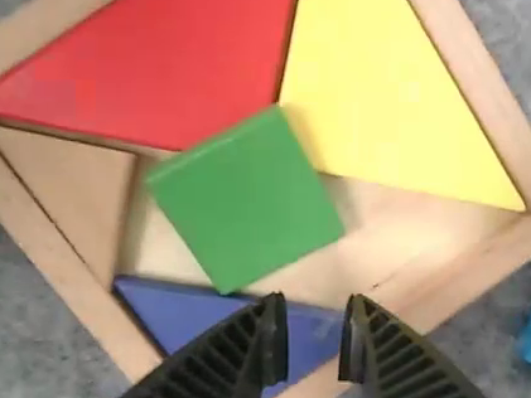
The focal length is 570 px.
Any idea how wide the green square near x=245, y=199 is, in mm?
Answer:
36 mm.
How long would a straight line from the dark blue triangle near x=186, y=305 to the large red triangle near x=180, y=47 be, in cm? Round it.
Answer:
6 cm.
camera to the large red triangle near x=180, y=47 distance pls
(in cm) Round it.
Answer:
13 cm.
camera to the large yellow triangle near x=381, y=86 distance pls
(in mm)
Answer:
140 mm.
